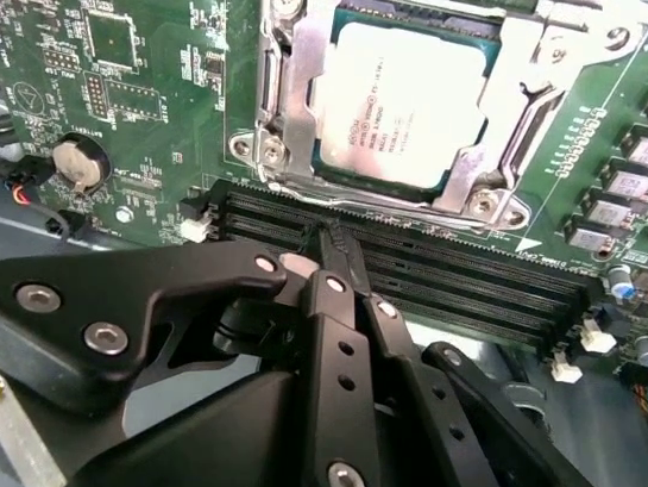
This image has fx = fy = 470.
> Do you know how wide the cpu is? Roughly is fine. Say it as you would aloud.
Forty-six millimetres.
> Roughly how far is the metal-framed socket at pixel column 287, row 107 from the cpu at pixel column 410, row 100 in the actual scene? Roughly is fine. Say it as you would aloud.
Thirty-seven millimetres.
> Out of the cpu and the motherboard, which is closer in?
The cpu.
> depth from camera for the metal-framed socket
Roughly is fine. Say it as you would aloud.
One hundred forty-three millimetres.
